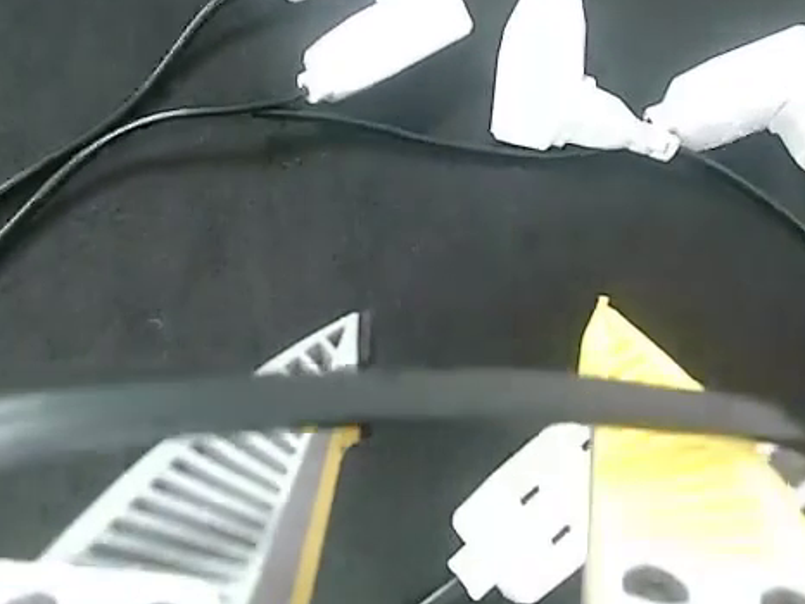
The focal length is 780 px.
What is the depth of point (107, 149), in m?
0.239
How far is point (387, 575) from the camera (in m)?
0.203
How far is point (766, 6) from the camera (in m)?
0.298
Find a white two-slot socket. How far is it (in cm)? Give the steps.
Pixel: (524, 527)
Opposite edges: (515, 600), (526, 444)
Span in the image = √((526 − 515)² + (600 − 444)²) = 156 px
True span ≈ 3.8 cm
Depth = focal length × true span / span in the image = 780 × 3.8 / 156 = 19.0 cm
